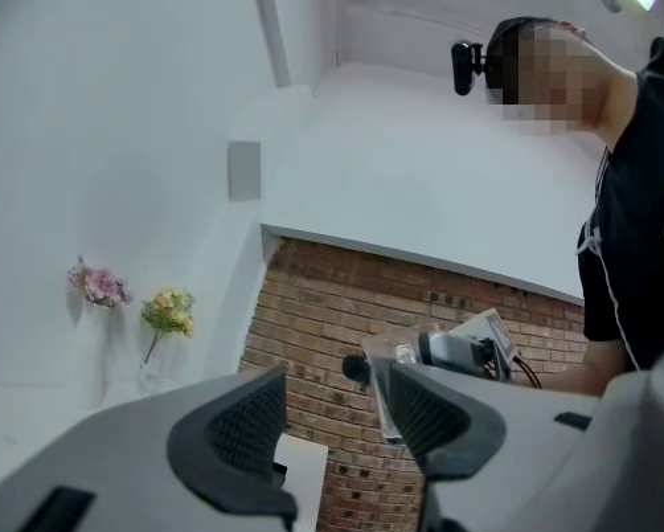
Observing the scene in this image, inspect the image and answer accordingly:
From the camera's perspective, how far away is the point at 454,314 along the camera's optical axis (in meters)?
0.741

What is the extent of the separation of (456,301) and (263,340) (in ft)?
2.703

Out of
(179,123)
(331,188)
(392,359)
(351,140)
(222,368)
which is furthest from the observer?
(351,140)

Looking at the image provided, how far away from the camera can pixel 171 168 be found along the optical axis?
46.3cm

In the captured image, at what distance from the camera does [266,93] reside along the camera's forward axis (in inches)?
29.61

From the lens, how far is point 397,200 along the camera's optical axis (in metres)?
0.765

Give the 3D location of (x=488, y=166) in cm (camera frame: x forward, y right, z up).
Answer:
(81.9, 81.0, 53.3)

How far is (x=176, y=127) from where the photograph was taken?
428 mm

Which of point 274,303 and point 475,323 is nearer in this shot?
point 475,323

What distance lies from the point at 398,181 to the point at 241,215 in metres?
0.655

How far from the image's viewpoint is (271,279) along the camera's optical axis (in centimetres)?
84.2

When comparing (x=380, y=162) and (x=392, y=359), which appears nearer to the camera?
(x=392, y=359)

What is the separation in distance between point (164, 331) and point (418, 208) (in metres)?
0.951

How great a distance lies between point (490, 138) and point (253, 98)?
51.32 inches

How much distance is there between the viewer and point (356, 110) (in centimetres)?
98.8

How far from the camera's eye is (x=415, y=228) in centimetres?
72.0

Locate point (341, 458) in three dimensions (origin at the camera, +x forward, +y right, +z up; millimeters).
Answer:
(580, 30, -738)

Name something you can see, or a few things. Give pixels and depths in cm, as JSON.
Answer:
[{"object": "cup", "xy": [380, 392], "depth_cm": 15.0}]
